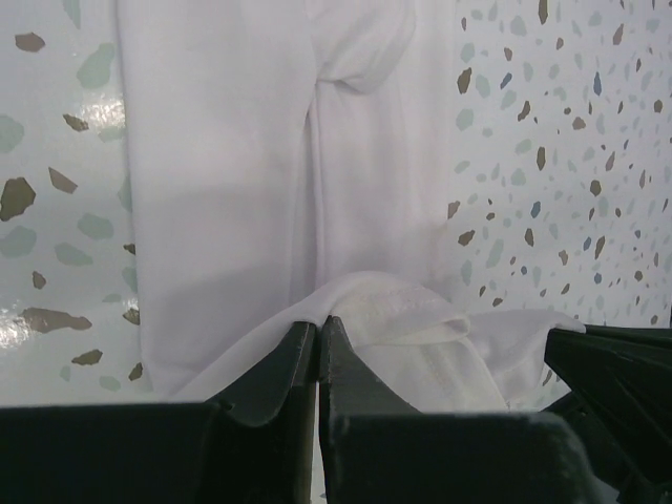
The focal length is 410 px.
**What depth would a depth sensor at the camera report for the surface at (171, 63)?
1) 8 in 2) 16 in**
1) 8 in

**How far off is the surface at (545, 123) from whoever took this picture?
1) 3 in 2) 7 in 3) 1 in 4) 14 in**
4) 14 in

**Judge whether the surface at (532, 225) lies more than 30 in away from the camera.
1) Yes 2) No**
2) No

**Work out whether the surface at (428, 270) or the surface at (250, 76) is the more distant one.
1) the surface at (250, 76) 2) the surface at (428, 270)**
2) the surface at (428, 270)

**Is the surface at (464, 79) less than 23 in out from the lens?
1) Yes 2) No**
1) Yes

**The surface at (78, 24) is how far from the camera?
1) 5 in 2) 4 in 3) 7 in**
3) 7 in

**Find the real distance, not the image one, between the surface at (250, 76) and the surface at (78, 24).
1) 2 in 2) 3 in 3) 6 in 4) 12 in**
2) 3 in

